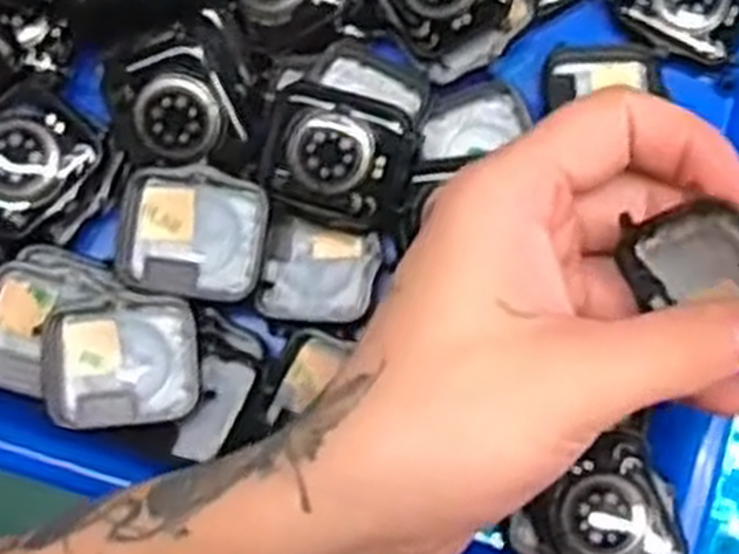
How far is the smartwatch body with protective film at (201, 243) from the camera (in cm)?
32.9
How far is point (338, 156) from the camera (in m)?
0.321
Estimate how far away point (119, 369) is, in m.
0.313
